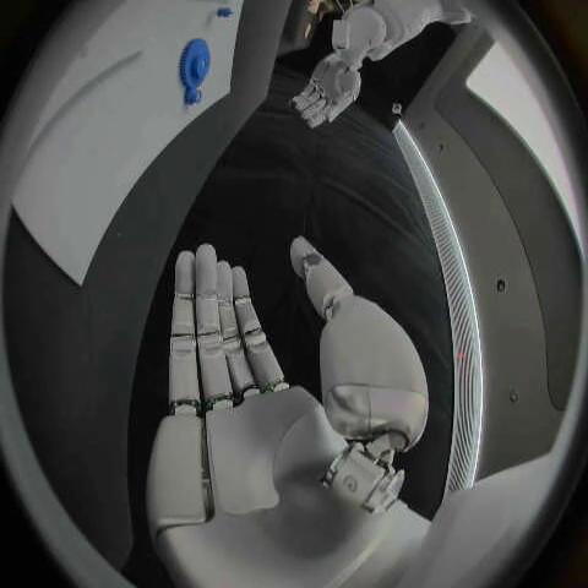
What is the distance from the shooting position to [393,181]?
1.262 metres

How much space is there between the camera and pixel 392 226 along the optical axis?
3.311 feet

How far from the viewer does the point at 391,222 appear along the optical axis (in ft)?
3.342

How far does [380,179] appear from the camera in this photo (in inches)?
46.19

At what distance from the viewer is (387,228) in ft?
3.206

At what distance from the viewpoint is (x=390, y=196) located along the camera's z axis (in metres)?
1.136

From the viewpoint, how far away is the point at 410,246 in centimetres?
101.8

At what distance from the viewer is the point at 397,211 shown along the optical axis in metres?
1.107
